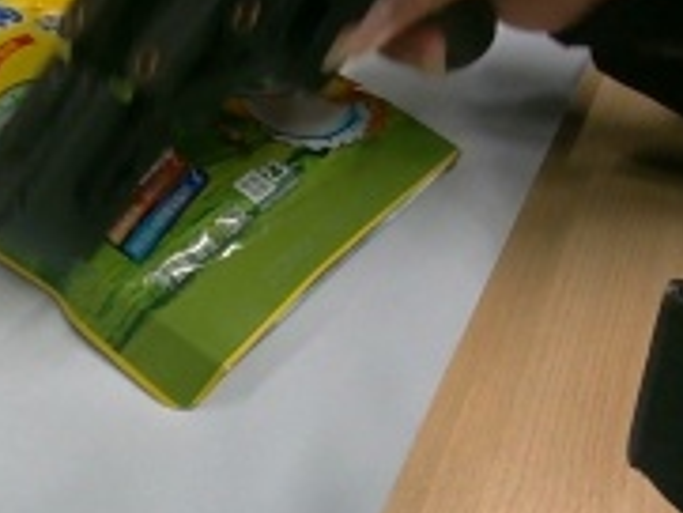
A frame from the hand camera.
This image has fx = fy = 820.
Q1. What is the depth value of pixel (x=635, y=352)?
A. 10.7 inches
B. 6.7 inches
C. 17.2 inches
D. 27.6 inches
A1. A

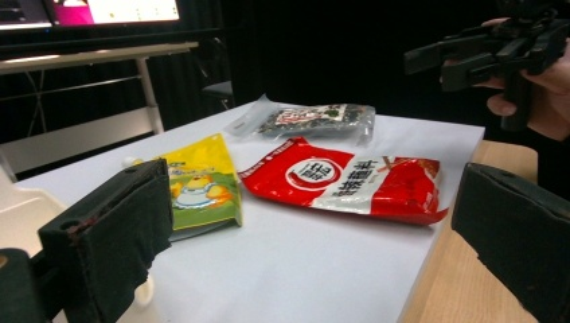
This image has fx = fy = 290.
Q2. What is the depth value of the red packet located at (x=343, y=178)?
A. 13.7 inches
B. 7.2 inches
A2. A

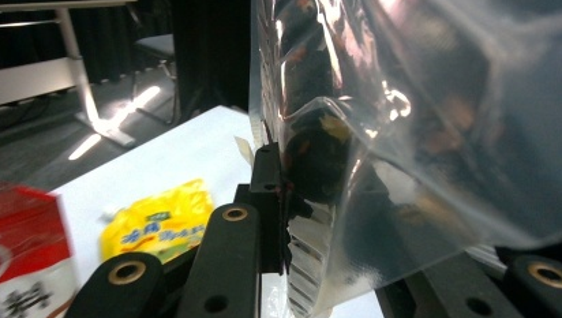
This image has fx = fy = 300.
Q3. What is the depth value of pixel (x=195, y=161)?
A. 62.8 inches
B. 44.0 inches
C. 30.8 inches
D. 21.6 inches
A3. D

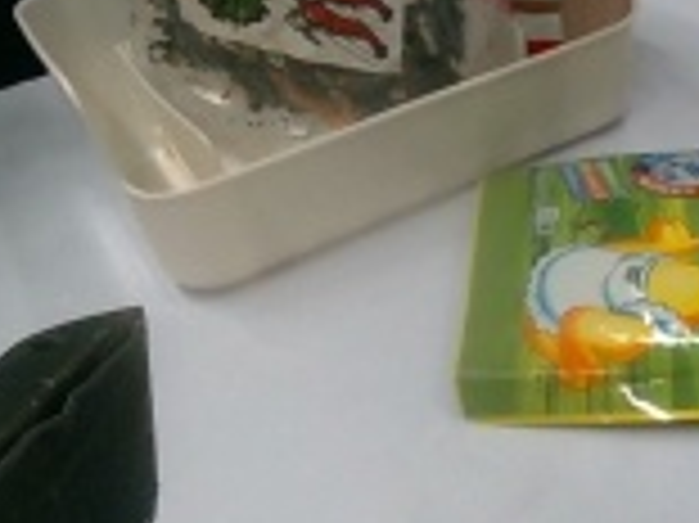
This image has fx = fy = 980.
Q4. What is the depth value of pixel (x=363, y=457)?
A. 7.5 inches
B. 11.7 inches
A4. B

